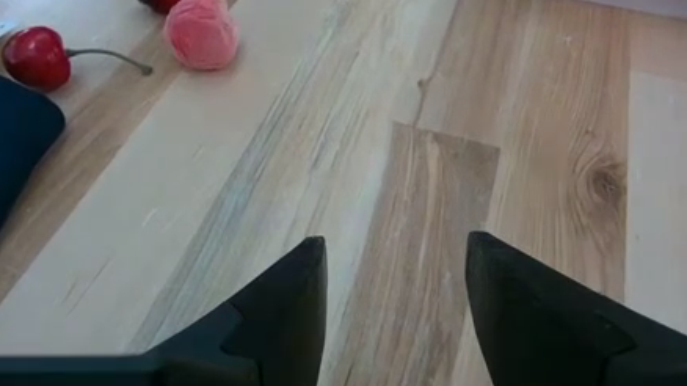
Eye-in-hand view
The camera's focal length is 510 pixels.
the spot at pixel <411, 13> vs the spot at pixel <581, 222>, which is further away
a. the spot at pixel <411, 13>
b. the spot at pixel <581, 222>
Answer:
a
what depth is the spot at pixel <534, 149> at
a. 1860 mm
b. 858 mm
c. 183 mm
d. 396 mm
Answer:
c
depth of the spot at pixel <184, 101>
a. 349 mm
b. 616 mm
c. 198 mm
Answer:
c
